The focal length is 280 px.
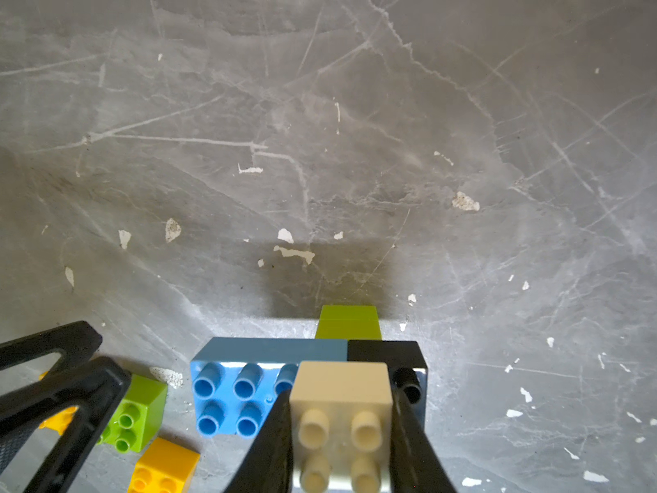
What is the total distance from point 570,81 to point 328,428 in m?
0.188

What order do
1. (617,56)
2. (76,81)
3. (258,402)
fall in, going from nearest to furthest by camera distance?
(258,402) < (617,56) < (76,81)

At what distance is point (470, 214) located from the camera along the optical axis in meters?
0.152

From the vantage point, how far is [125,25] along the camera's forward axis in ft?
0.486

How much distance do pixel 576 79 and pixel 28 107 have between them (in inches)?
11.57

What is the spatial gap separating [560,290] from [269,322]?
0.172m

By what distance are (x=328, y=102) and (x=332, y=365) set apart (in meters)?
0.123

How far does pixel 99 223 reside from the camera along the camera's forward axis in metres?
0.168

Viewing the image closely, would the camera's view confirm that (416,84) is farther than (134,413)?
No

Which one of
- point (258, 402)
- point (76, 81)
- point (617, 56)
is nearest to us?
point (258, 402)

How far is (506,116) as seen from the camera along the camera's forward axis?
14.2cm

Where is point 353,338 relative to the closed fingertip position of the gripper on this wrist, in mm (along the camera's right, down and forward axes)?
(8, -12, 31)

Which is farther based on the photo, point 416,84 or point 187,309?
point 187,309

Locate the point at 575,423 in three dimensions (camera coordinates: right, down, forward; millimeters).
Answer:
(157, 105, 168)

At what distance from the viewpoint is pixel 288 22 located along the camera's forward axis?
14.2cm

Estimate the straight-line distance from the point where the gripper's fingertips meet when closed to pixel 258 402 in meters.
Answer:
0.038

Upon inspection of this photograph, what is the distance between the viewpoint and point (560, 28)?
5.27 inches

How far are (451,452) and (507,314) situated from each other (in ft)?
0.310

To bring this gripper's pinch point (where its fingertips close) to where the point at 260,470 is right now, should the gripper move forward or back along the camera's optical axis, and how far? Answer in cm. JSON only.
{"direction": "back", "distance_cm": 3.3}

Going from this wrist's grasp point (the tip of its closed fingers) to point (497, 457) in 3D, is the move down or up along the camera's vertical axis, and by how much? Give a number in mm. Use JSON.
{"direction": "down", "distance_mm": 78}

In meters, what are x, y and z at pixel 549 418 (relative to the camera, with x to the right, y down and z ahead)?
(0.141, 0.102, 0.169)

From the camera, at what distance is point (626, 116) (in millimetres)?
138

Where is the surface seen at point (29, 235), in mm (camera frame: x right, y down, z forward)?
(-179, -6, 172)

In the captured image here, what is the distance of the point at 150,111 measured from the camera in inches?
6.09

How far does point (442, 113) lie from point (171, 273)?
17.7 centimetres

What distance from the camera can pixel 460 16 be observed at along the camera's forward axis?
0.136 metres

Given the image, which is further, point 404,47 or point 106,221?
point 106,221
